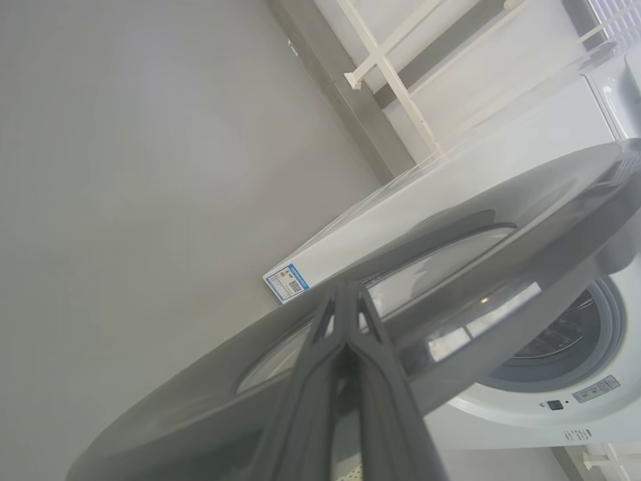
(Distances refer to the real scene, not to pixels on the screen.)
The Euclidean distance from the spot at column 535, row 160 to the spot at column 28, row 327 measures 76.4 cm.
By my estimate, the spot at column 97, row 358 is 55.3 cm from the camera.
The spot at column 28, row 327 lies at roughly 51.8 cm from the camera.
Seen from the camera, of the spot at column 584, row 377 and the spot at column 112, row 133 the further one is the spot at column 112, row 133.
